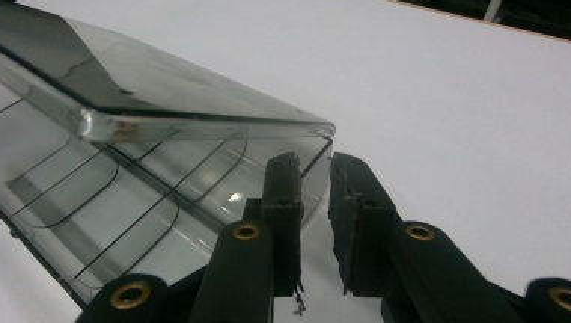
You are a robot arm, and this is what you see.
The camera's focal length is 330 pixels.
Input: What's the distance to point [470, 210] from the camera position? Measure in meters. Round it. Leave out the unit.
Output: 0.19
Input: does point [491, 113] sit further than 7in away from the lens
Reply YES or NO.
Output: YES
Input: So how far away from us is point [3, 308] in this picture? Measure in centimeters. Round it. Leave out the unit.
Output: 16
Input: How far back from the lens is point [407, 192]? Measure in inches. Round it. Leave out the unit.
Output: 8
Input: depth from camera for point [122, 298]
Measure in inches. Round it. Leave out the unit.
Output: 2
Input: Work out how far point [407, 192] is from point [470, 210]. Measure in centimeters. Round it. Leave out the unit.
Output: 4
